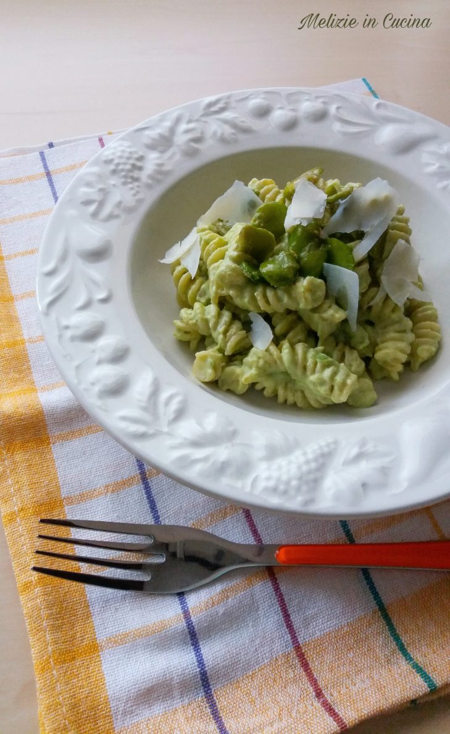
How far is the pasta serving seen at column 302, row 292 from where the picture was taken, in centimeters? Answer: 41.5 centimeters
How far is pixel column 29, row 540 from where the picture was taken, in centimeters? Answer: 40.2 centimeters
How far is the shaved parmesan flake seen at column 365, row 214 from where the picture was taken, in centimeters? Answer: 42.9 centimeters
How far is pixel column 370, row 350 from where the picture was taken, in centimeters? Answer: 43.9 centimeters
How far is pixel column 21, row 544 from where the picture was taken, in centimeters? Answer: 40.0 centimeters
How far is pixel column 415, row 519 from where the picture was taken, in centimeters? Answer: 40.7 centimeters
